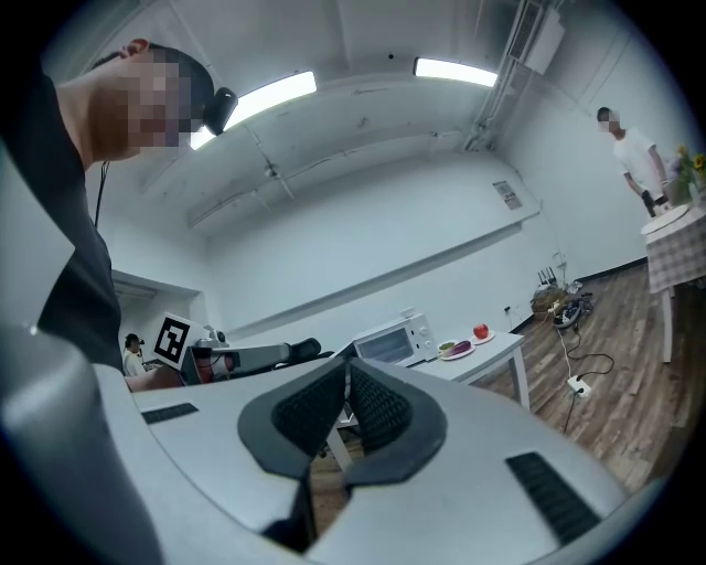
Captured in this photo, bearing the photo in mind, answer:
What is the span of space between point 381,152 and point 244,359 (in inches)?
111.05

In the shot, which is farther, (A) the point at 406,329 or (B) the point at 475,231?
(B) the point at 475,231

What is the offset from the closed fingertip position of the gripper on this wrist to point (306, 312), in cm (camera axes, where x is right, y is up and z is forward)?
(-56.1, -38.6, 195.3)

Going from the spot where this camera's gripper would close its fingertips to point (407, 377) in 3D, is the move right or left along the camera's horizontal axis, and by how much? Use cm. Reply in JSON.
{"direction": "right", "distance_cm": 3.7}

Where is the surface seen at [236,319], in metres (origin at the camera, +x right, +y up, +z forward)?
(-1.594, -0.575, 2.034)

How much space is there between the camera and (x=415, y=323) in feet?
2.72

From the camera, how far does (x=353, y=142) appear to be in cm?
192.8

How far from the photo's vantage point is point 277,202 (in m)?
2.33

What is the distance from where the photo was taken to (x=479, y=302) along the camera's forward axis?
73.26 inches

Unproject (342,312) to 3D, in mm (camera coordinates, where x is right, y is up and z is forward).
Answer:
(-101, -423, 2016)

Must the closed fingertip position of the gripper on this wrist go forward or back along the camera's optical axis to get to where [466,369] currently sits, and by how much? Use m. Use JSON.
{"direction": "forward", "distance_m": 0.444}

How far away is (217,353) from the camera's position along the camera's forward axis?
0.17m

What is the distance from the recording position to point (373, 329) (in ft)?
3.39

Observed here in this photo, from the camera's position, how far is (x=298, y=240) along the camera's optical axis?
84.71 inches

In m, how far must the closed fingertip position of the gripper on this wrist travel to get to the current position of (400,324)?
0.84

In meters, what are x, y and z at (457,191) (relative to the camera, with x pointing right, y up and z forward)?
(1.584, 1.295, 2.072)

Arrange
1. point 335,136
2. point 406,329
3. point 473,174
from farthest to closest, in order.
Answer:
point 473,174, point 335,136, point 406,329

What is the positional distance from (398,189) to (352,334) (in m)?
2.07

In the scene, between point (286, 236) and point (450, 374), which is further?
point (286, 236)

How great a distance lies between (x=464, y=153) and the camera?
2.22 m

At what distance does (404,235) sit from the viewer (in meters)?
2.01

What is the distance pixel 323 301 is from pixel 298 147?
6.747 feet

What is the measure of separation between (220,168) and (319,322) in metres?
2.40

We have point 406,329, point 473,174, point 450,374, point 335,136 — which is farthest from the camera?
point 473,174

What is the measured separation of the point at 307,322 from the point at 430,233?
194.6 cm

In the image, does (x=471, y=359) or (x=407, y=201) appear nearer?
(x=471, y=359)

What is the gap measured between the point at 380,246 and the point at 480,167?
2.43 metres
